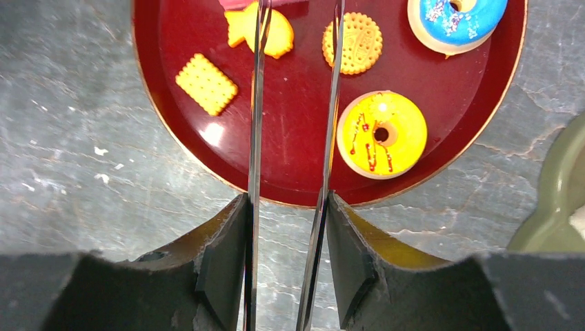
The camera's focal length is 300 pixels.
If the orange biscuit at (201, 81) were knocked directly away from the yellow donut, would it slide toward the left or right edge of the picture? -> left
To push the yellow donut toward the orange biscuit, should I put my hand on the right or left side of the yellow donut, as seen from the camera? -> right
